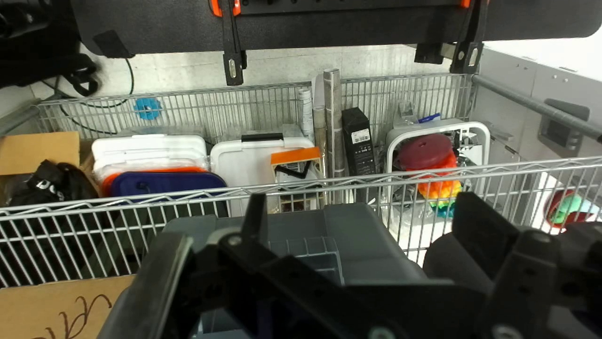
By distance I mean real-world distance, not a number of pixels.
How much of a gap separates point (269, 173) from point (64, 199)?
20.39 inches

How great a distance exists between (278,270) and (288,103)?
41.67 inches

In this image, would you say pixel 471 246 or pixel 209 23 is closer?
pixel 471 246

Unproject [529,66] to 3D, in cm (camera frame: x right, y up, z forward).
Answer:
(58.7, 26.3, 88.3)

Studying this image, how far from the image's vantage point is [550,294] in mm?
84

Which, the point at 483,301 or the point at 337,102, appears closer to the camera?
the point at 483,301

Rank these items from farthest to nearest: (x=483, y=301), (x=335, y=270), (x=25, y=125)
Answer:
(x=25, y=125) > (x=335, y=270) > (x=483, y=301)

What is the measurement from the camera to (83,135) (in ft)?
3.708

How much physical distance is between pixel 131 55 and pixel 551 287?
421mm

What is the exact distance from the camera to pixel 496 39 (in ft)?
1.287

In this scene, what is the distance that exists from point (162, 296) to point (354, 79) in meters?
1.077

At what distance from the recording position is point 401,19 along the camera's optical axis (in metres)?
0.387

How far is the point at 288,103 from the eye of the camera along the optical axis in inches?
44.24

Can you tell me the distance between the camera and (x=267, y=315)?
98 millimetres

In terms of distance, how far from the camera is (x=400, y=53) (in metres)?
1.106

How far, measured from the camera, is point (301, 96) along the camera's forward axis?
1041mm

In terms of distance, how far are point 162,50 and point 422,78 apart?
932 millimetres

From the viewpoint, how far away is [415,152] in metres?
1.011

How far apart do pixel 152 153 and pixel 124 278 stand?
0.414 metres

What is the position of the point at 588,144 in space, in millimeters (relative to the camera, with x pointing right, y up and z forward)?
(620, 53, 743)

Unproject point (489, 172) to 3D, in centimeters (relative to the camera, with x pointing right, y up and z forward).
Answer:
(31.1, -0.4, 56.5)

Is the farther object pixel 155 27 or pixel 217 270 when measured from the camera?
pixel 155 27

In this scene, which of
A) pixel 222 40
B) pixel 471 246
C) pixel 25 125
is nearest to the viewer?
pixel 471 246
